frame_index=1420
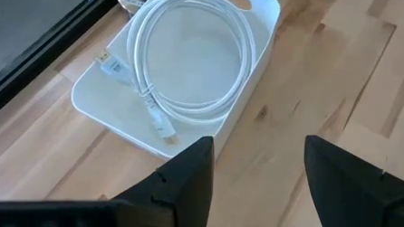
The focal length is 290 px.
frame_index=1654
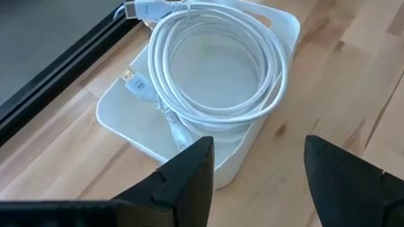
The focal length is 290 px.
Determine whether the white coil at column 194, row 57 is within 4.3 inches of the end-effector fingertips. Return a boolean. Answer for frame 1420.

False

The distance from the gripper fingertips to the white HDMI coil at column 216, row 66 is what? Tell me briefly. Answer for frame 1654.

I'd put it at 10.9 inches.

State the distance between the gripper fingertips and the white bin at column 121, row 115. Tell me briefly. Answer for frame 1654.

approx 8.0 inches

